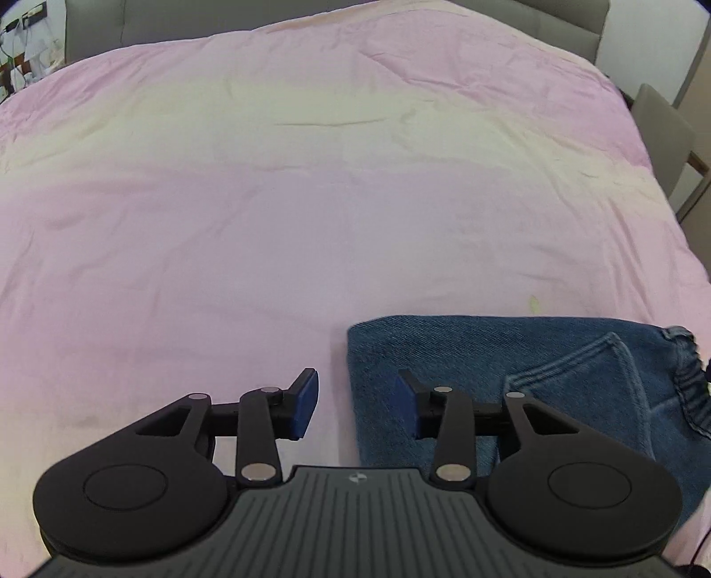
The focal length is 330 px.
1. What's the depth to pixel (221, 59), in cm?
Close to 47.1 cm.
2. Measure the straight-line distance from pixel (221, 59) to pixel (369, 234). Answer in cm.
I get 52.4 cm.
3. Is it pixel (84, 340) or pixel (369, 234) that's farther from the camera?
Pixel (369, 234) is further.
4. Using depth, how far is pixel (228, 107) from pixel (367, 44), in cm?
Looks like 38.3 cm.
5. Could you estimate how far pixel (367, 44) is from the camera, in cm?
55.8 cm or so.
